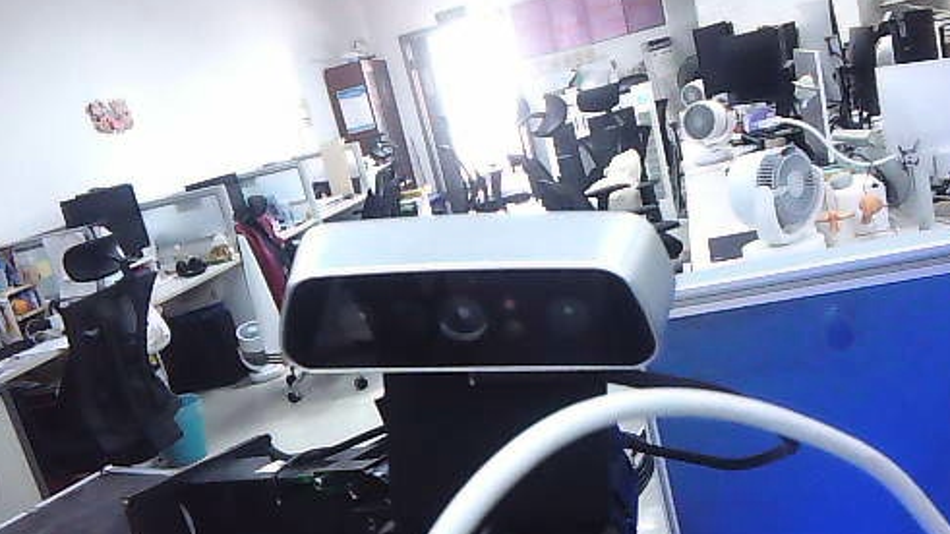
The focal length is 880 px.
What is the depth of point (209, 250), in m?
4.663
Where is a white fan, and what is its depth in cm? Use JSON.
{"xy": [774, 184], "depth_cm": 226.0}
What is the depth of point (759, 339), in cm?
58.6
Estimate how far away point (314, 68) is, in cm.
640.9
